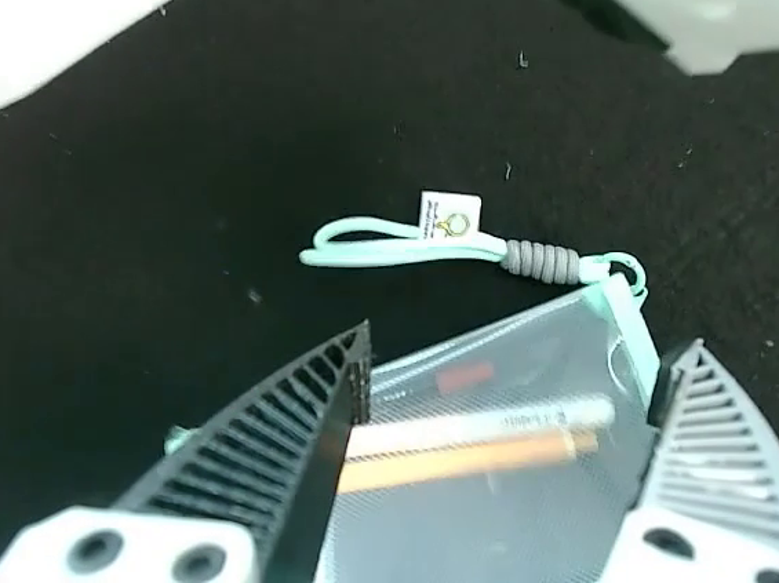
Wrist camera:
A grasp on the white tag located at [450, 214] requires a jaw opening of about 31 mm.
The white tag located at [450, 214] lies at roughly 314 mm from the camera.
